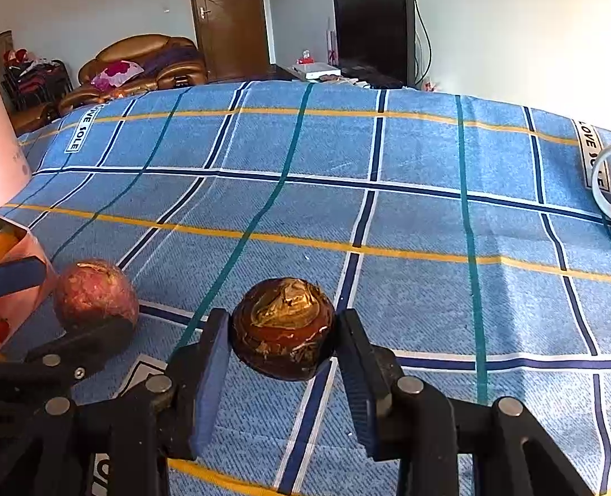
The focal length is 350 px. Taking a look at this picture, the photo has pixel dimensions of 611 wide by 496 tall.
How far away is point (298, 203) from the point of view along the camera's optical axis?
10.71 inches

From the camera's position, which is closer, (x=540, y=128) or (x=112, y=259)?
(x=112, y=259)

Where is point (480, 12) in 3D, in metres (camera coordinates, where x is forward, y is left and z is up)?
(0.970, -0.695, 0.884)

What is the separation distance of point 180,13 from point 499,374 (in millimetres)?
4421

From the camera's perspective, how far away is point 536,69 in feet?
2.81

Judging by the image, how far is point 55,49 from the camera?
9.084 feet

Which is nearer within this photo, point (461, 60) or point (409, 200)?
point (409, 200)

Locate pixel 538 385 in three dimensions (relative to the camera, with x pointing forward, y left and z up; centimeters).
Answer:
(13.3, -11.7, -6.9)

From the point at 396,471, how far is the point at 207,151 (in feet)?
1.03

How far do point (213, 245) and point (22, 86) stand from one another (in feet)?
13.40

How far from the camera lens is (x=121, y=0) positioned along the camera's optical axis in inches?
109.41

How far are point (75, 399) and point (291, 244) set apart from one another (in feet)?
0.55

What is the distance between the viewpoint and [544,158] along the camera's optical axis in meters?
0.26

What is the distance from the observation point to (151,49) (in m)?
2.95

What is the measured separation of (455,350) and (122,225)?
0.26m

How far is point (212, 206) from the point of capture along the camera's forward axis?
10.91 inches

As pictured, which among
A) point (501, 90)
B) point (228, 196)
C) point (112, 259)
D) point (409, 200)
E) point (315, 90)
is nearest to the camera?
point (112, 259)

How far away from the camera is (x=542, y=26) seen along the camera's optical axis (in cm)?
74.9

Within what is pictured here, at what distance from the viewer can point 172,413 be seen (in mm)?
69

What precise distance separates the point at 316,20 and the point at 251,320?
300.1cm

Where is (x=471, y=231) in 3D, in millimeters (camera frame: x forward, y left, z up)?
(231, -121, 10)

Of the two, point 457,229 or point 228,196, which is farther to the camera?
point 228,196

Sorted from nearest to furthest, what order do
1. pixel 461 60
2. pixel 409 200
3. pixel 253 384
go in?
1. pixel 253 384
2. pixel 409 200
3. pixel 461 60
